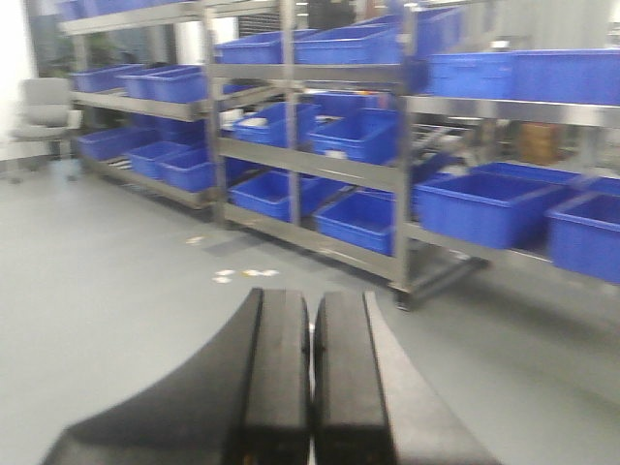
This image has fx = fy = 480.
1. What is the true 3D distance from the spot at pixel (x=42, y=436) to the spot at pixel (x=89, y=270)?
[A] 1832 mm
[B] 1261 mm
[B]
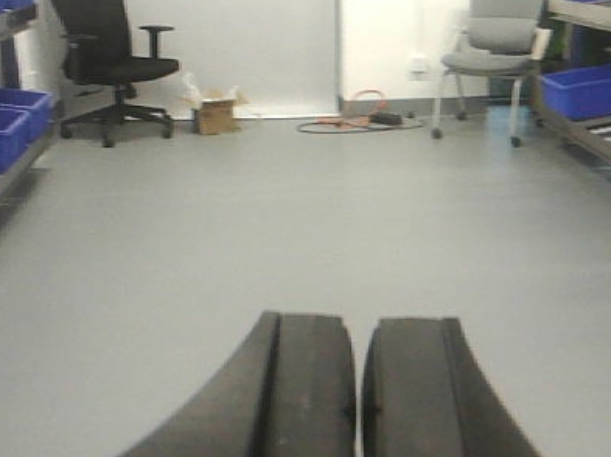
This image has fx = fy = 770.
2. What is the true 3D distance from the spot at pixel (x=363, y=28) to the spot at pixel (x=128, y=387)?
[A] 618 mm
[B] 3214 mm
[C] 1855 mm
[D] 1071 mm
[B]
